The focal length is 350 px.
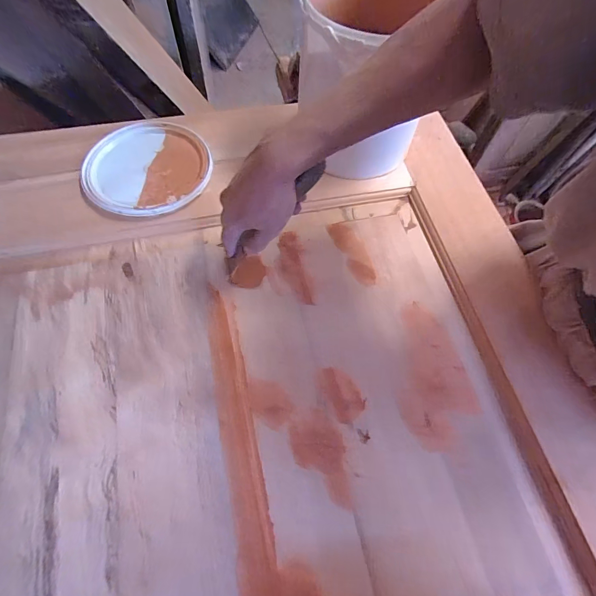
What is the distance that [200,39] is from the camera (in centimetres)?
217.0

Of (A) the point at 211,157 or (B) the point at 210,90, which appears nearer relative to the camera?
(A) the point at 211,157

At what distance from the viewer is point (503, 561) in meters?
0.328

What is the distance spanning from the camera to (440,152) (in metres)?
0.551

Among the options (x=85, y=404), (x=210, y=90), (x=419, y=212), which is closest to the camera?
(x=85, y=404)

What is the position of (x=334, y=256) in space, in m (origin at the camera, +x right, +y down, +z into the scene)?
(0.047, -0.054, 0.461)

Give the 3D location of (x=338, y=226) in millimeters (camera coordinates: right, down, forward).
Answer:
(56, -99, 490)

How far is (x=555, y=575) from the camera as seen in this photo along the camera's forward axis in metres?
0.325

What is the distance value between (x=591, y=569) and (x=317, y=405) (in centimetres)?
28.8

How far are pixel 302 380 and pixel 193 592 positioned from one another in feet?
0.680

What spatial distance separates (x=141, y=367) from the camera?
1.278 feet

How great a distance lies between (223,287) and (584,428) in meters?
0.427

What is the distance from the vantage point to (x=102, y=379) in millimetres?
383

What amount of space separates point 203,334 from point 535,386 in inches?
14.94

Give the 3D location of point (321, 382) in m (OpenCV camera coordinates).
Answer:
(0.026, 0.093, 0.390)

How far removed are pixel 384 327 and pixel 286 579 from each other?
26.4cm

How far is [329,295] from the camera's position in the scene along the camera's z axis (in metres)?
0.434

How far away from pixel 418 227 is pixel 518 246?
0.426 ft

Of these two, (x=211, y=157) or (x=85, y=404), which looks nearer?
(x=85, y=404)

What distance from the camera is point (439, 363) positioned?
40.2 centimetres

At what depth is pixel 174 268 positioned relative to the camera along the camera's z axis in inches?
17.65

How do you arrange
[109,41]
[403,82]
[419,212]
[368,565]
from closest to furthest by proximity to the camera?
1. [403,82]
2. [368,565]
3. [419,212]
4. [109,41]
